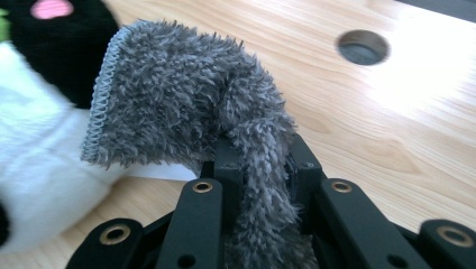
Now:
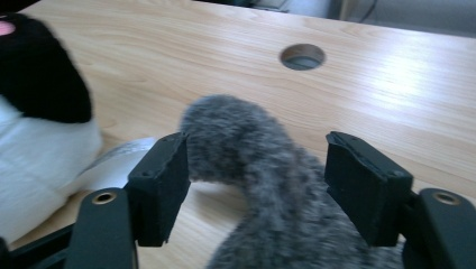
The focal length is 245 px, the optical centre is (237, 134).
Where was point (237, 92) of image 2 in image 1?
[288, 82]
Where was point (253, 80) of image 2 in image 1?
[305, 69]
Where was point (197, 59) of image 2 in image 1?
[241, 35]
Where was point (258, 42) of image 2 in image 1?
[312, 21]
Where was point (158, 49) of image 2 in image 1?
[197, 16]
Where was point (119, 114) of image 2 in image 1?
hidden
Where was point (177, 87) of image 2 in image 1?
hidden
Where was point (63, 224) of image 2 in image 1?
[108, 212]
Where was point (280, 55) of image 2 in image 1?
[336, 41]
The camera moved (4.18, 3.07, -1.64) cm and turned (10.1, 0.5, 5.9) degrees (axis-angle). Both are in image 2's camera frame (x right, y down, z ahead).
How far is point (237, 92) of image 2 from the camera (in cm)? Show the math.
In image 1: (288, 82)
Lens distortion: small
Corrected for the turn = (288, 82) rotated by (-10.1, -0.5, -5.9) degrees = (281, 121)
Disparity in x = 281 - 237 = 44 px
Pixels from centre = 281 - 237 = 44 px
Depth = (focal length * move right - pixels from centre * move ahead) / disparity = (245 * 4.18 - 44 * (-1.64)) / 44 = (1024.1 - (-72.16)) / 44 = 1096.26 / 44 = 24.9 cm
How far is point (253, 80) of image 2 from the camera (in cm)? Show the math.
In image 1: (305, 69)
Lens distortion: small
Corrected for the turn = (305, 69) rotated by (-10.1, -0.5, -5.9) degrees = (296, 107)
Disparity in x = 296 - 253 = 43 px
Pixels from centre = 296 - 237 = 59 px
Depth = (focal length * move right - pixels from centre * move ahead) / disparity = (245 * 4.18 - 59 * (-1.64)) / 43 = (1024.1 - (-96.76)) / 43 = 1120.86 / 43 = 26.1 cm
